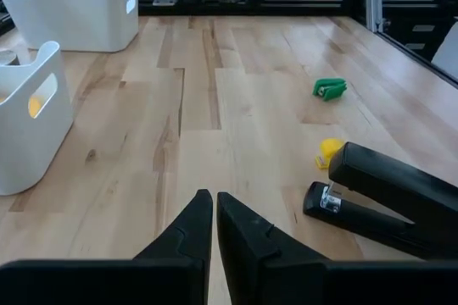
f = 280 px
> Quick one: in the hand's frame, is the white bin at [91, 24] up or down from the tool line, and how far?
up by 102 millimeters
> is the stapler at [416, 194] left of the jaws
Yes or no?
no
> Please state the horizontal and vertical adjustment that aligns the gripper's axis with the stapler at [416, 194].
right by 131 millimeters, down by 25 millimeters
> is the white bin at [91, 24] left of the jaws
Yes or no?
yes
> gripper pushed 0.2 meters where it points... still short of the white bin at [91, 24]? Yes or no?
yes
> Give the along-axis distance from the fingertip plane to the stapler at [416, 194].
54 millimeters
